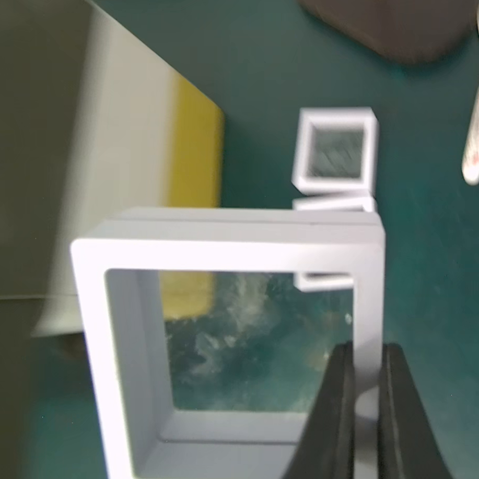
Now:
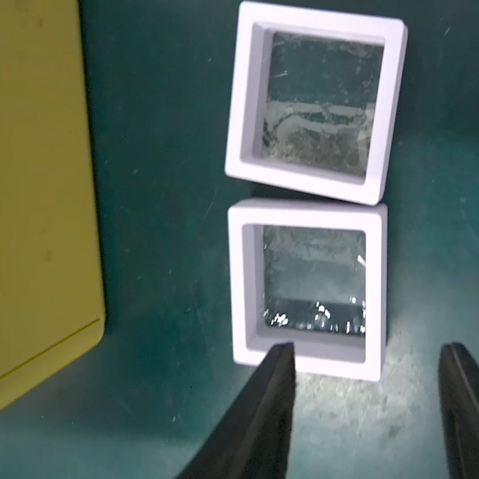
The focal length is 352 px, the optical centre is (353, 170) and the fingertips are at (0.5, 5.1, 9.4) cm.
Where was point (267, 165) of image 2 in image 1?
[315, 180]
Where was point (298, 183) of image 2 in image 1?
[330, 184]
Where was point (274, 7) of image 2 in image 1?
[318, 113]
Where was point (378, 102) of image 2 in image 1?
[365, 147]
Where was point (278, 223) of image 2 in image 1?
[318, 207]
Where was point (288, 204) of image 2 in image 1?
[325, 197]
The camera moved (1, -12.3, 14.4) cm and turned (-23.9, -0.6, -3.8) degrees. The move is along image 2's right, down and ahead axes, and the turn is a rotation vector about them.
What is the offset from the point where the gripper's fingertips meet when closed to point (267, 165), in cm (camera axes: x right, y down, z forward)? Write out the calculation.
Match in image 1: (315, 180)
Lens distortion: small
With the camera's turn undone = (315, 180) rotated by (23.9, 0.6, 3.8) degrees = (320, 23)
Disparity in y = 23 − 165 = -142 px
Pixels from centre = 23 − 170 = -147 px
Depth = (focal length × move down − pixels from centre × move ahead) ÷ disparity = (352 × (-12.3) − (-147) × 14.4) ÷ (-142) = (-4329.6 − (-2116.8)) ÷ (-142) = -2212.8 ÷ (-142) = 15.6 cm
Right of the camera = (x − centre x) × depth ÷ focal length = (267 − 353) × 15.6 ÷ 352 = -3.8 cm
Down from the camera = (y − centre y) × depth ÷ focal length = (165 − 170) × 15.6 ÷ 352 = -0.2 cm
From the fingertips = (right, down, depth) − fingertips = (-3.8, -0.2, 15.6) − (0.5, 5.1, 9.4) = (-4.3, -5.3, 6.2) cm
Between the fingers? no
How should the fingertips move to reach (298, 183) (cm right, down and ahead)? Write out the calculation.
Match in image 1: (330, 184)
Lens distortion: small
With the camera's turn undone = (330, 184) rotated by (23.9, 0.6, 3.8) degrees = (336, 29)
Disparity in y = 29 − 183 = -154 px
Pixels from centre = 29 − 170 = -141 px
Depth = (focal length × move down − pixels from centre × move ahead) ÷ disparity = (352 × (-12.3) − (-141) × 14.4) ÷ (-154) = (-4329.6 − (-2030.4)) ÷ (-154) = -2299.2 ÷ (-154) = 14.9 cm
Right of the camera = (x − centre x) × depth ÷ focal length = (298 − 353) × 14.9 ÷ 352 = -2.3 cm
Down from the camera = (y − centre y) × depth ÷ focal length = (183 − 170) × 14.9 ÷ 352 = 0.6 cm
From the fingertips = (right, down, depth) − fingertips = (-2.3, 0.6, 14.9) − (0.5, 5.1, 9.4) = (-2.8, -4.5, 5.5) cm
Between the fingers? no
